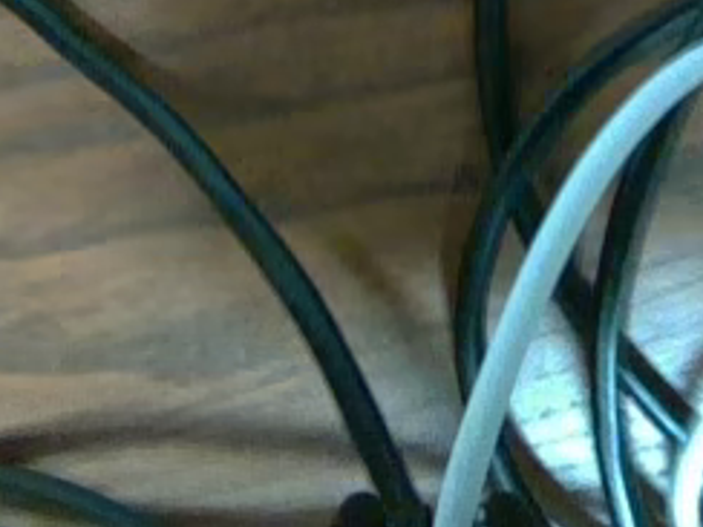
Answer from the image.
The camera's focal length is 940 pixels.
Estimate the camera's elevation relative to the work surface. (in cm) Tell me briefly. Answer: The camera is at 12.9 centimetres.
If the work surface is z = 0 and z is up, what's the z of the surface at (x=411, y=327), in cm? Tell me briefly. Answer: It's 0.0 centimetres up.
